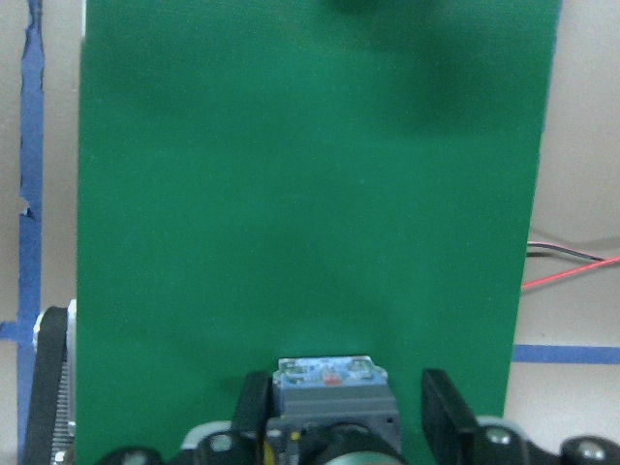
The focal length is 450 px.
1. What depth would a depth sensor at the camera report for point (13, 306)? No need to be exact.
8 inches
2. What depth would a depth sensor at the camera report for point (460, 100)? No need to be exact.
6 inches
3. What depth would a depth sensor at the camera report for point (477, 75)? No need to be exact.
6 inches
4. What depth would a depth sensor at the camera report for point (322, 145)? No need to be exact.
6 inches
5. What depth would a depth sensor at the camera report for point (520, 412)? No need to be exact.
10 inches
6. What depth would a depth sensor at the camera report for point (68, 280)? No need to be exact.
8 inches
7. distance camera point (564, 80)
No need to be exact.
9 inches
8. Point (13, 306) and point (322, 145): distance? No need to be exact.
7 inches
